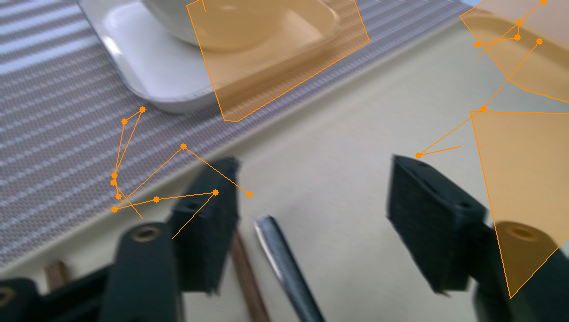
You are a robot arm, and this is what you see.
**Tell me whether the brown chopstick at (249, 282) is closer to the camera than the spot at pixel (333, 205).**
yes

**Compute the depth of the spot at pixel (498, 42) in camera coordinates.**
about 22.8 centimetres

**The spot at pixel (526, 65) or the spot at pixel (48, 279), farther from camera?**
the spot at pixel (526, 65)

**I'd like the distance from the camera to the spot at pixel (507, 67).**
about 21.2 centimetres

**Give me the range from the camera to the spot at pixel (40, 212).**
about 14.0 centimetres

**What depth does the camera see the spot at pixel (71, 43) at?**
about 21.0 centimetres

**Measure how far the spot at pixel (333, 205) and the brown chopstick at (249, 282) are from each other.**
about 5.4 centimetres

